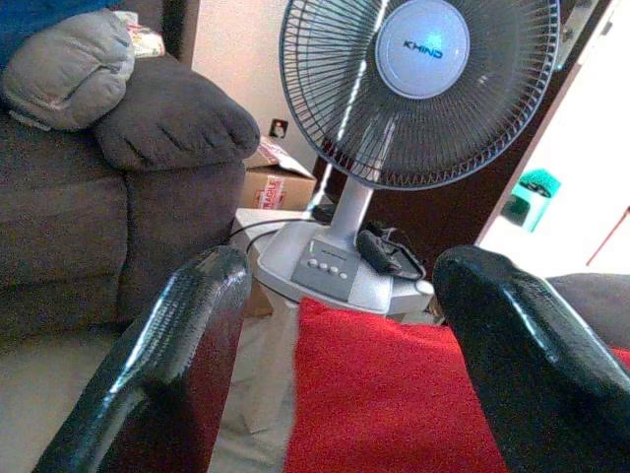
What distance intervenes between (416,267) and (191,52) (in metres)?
0.978

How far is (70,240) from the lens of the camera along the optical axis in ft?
2.162

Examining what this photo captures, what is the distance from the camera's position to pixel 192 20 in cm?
120.8

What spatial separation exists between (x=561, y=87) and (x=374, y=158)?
84.8cm

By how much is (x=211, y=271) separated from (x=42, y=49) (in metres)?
0.751

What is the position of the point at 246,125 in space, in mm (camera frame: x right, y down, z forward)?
(-135, -210, 745)

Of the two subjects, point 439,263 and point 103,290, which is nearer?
point 439,263

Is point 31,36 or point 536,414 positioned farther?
point 31,36

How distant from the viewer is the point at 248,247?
790 mm

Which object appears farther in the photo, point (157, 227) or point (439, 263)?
point (157, 227)

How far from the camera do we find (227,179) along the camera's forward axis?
2.605 ft

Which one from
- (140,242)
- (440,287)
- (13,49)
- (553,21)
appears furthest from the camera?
(140,242)

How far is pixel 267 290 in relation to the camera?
0.691 meters

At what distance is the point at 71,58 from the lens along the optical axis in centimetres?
63.9

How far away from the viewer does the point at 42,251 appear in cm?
64.0

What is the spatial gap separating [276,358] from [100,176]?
0.438 metres

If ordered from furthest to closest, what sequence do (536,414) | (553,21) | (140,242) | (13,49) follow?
1. (140,242)
2. (13,49)
3. (553,21)
4. (536,414)

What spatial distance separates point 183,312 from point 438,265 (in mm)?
66

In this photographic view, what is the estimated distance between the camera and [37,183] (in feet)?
1.998

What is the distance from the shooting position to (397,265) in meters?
0.717

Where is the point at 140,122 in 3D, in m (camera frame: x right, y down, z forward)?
(-0.296, -0.190, 0.654)

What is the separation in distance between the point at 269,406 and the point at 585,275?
59.0 centimetres

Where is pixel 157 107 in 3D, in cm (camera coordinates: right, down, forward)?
(-27.5, -22.2, 67.5)
